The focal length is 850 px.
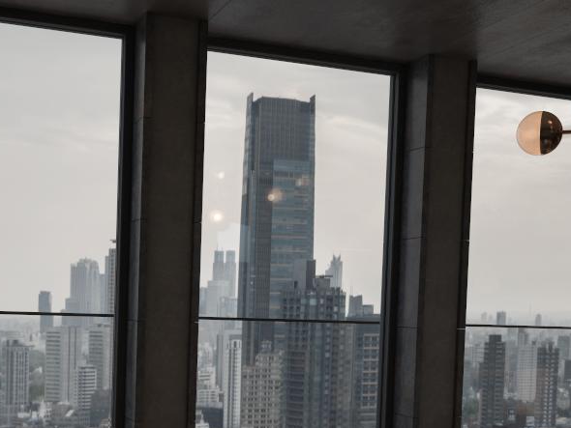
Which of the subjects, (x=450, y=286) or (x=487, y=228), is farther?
(x=487, y=228)

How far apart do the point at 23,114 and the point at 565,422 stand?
4519 mm

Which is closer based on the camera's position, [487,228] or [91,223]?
[91,223]

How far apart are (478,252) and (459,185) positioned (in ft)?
2.04

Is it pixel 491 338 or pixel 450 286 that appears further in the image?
pixel 491 338

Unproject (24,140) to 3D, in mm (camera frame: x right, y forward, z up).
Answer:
(-1547, 5075, 439)

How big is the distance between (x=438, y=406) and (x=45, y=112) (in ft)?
10.5

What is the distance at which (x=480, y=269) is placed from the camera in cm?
633

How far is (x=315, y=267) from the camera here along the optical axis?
5.79m

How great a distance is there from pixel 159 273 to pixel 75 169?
0.82m

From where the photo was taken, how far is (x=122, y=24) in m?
5.34

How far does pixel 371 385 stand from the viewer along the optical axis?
5892 millimetres

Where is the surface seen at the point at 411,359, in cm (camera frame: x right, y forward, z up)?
(85, 575, -98)

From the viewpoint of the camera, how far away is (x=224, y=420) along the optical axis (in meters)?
5.43

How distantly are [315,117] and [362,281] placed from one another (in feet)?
3.77

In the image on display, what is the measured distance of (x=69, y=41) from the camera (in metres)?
5.24

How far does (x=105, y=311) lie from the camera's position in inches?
204

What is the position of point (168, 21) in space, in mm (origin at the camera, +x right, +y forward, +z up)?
(-695, 5230, 1127)

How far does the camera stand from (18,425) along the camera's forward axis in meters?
4.89

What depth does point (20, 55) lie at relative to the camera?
5.12m

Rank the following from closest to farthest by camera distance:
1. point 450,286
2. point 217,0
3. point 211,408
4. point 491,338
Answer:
point 217,0 → point 211,408 → point 450,286 → point 491,338

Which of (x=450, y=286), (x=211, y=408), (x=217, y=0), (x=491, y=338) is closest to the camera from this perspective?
(x=217, y=0)

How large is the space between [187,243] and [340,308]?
127cm
